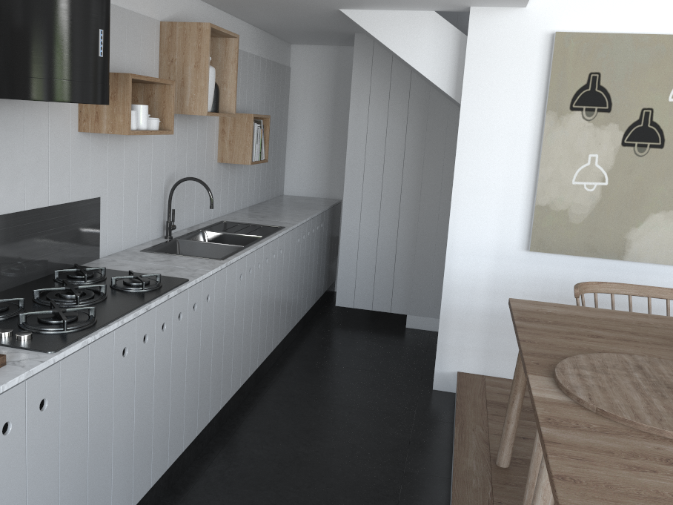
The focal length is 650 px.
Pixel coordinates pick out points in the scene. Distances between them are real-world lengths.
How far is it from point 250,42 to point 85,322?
131 inches

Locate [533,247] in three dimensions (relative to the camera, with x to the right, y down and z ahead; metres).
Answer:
(1.12, -0.03, 3.82)

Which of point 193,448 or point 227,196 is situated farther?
point 227,196

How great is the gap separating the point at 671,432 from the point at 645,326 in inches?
41.4

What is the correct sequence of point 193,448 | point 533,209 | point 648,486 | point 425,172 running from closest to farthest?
point 648,486 → point 193,448 → point 533,209 → point 425,172

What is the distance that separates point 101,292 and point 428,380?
2.44 meters

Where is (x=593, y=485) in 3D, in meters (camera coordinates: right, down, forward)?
(0.53, 0.48, 1.41)

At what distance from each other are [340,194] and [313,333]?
1619 mm

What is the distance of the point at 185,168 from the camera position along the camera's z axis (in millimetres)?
3963

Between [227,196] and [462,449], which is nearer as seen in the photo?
[462,449]

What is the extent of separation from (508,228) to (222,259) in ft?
5.58

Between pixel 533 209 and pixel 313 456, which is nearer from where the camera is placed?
pixel 313 456

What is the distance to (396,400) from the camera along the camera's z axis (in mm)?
3931

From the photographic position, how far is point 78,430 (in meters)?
2.03

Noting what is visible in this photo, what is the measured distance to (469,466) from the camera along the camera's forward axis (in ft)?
9.71

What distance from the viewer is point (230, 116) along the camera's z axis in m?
3.82

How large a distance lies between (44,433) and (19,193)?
1043 millimetres

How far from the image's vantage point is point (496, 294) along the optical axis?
13.0ft

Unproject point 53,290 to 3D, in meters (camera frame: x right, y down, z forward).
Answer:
(-1.04, 0.14, 2.38)

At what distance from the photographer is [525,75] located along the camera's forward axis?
3710 millimetres

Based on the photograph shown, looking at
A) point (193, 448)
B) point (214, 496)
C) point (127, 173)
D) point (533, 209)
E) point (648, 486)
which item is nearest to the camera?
point (648, 486)

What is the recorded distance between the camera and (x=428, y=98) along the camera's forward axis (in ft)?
16.4

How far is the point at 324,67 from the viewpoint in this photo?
596 centimetres
